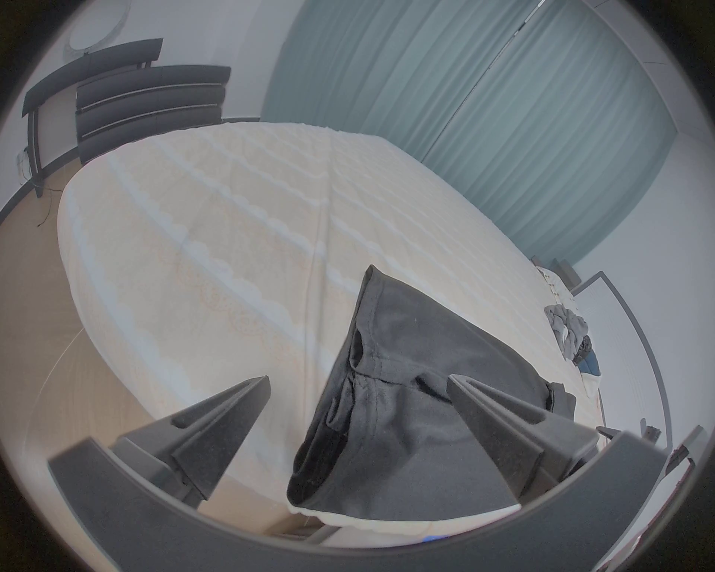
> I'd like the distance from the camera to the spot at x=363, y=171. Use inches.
Roughly 15.9 inches.
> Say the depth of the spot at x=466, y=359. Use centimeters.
Roughly 18.1 centimeters.
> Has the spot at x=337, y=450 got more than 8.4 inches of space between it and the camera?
No.
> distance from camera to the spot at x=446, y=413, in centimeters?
Roughly 13.1 centimeters.
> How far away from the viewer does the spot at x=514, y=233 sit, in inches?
Roughly 51.2 inches.
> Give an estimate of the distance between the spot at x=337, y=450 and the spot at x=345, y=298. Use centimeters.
Roughly 11.7 centimeters.
